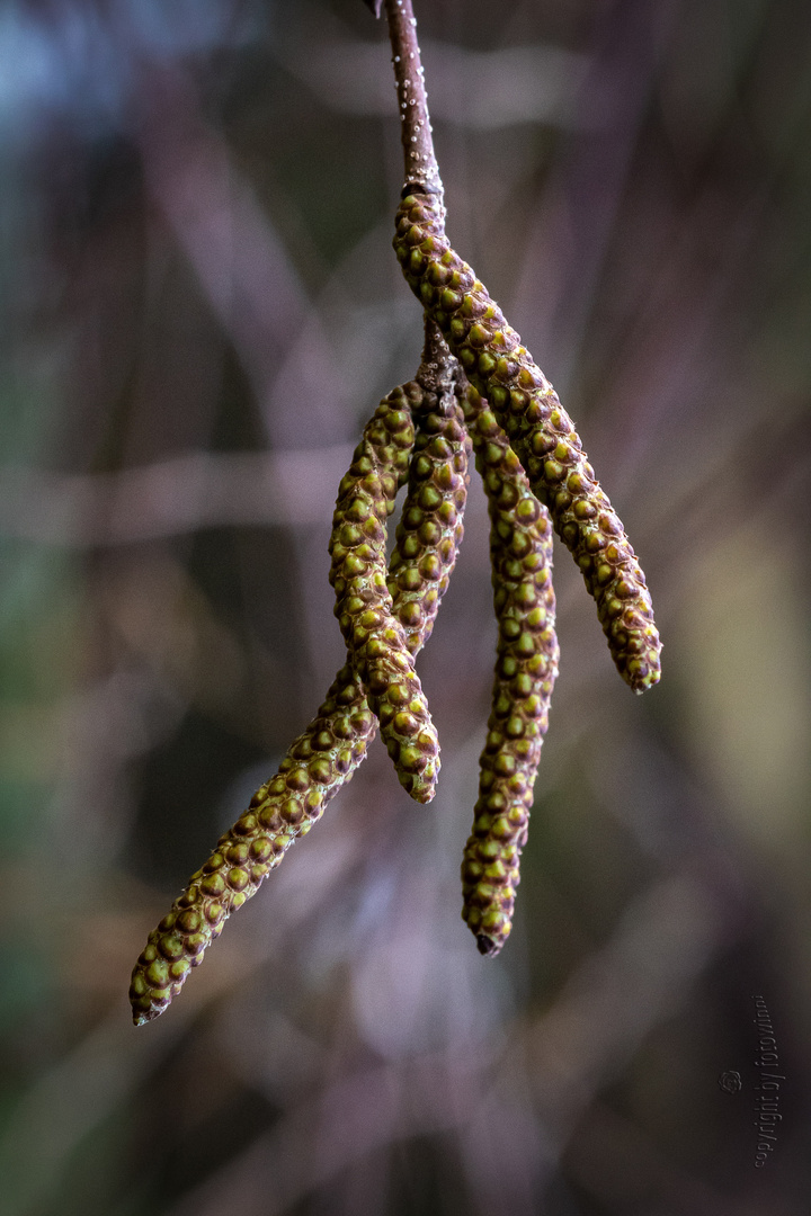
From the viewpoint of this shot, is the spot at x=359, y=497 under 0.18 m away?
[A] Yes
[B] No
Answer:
A
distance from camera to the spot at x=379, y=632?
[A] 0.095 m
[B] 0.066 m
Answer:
B
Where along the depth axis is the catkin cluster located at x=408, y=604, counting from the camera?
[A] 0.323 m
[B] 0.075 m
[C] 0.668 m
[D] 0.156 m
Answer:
B
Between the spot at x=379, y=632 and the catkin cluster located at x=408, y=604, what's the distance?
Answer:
0.009 m
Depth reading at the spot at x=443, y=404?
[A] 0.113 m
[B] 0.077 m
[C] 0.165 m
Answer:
B
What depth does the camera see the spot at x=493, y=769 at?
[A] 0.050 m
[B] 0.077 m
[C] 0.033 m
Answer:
B
